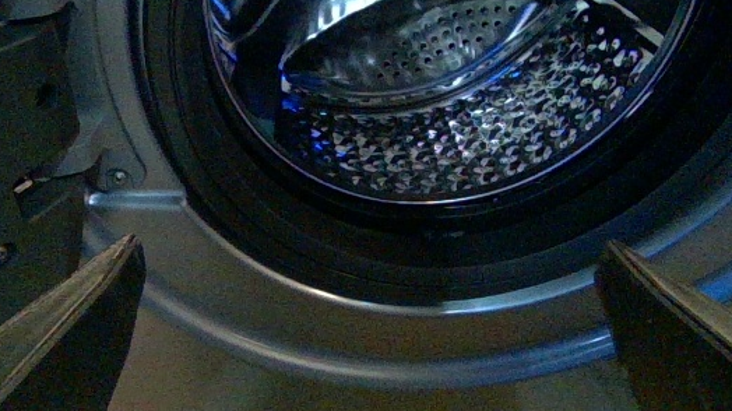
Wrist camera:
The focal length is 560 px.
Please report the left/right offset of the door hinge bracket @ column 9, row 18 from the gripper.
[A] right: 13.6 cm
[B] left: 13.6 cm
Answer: [B]
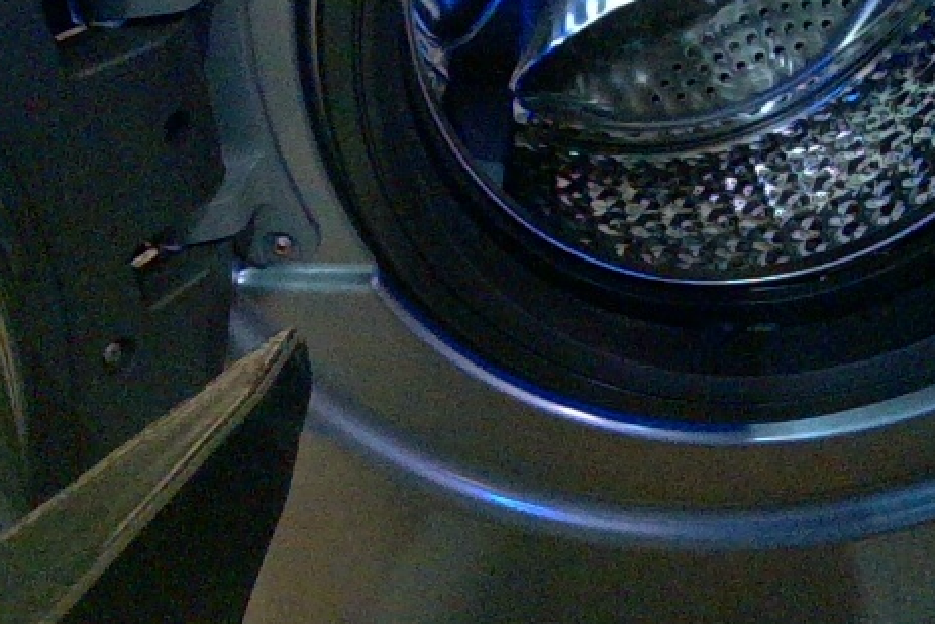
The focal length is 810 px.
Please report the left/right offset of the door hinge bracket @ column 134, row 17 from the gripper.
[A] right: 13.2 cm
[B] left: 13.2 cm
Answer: [B]
